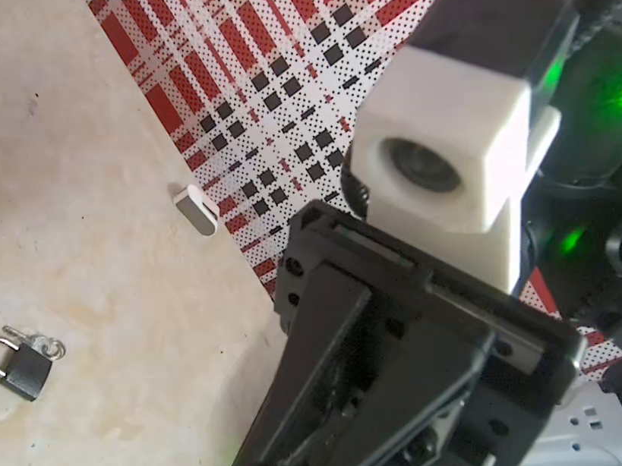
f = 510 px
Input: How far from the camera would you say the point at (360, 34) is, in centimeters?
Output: 65.3 cm
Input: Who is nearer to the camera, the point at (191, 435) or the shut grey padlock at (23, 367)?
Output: The shut grey padlock at (23, 367)
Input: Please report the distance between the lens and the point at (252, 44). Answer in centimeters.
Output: 68.5 cm
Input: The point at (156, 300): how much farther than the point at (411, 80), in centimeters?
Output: 41.4 cm
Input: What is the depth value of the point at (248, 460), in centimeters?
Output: 14.0 cm
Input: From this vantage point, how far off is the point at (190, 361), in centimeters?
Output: 53.2 cm
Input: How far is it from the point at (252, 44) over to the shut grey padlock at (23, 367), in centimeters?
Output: 48.4 cm
